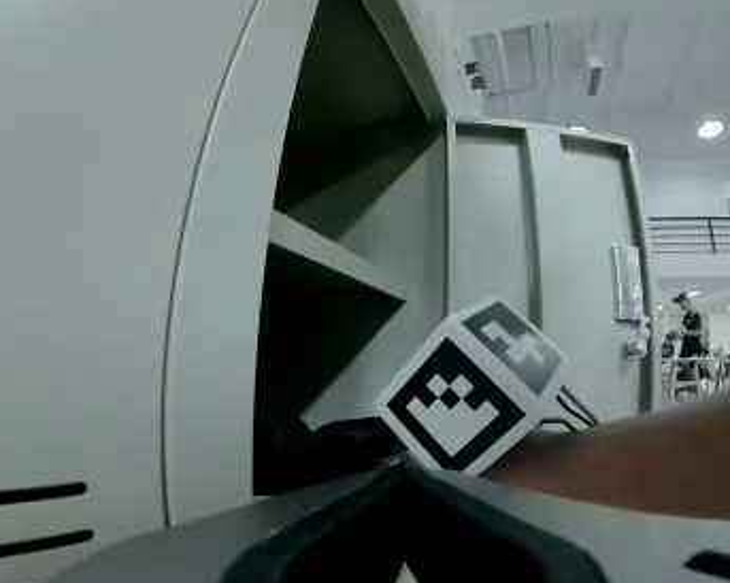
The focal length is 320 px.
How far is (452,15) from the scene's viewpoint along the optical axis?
17.56 inches

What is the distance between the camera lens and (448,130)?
35.4 cm

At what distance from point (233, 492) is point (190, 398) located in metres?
0.03

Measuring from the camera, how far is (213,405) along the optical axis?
0.265ft

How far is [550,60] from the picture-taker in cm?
340.5

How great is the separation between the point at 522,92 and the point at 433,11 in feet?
17.09

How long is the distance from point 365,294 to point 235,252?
0.958 feet

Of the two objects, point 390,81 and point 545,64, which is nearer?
point 390,81

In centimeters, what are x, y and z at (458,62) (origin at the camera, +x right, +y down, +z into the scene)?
(14.7, -37.9, 45.1)

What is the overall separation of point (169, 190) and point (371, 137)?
0.40 meters

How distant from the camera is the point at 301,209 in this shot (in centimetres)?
45.4

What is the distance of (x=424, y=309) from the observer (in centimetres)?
34.8

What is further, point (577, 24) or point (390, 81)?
point (577, 24)

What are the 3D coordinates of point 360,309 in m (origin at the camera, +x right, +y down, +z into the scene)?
(-0.005, 0.021, 0.379)

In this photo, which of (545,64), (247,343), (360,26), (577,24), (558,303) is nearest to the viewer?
(247,343)

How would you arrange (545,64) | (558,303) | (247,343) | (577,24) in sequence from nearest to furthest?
(247,343)
(558,303)
(577,24)
(545,64)

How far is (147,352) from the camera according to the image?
0.07m

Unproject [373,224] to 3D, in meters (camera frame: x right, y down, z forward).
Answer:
(0.010, -0.084, 0.397)

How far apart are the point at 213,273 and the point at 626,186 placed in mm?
471

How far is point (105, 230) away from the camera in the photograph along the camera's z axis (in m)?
0.06

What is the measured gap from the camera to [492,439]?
0.13 meters

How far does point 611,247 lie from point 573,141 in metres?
0.14
